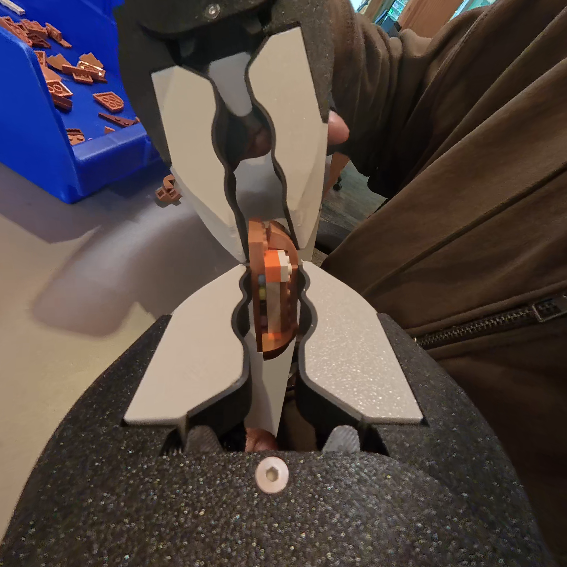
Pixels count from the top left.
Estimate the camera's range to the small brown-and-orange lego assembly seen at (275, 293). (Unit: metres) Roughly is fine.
0.12 metres.

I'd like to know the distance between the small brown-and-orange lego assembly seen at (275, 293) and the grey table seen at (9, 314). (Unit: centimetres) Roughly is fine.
15 centimetres.

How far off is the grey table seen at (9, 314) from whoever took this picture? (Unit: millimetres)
146 millimetres.

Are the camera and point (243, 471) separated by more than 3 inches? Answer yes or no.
No.

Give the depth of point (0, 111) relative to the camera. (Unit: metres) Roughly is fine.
0.15 metres.

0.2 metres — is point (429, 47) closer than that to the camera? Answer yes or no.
No.

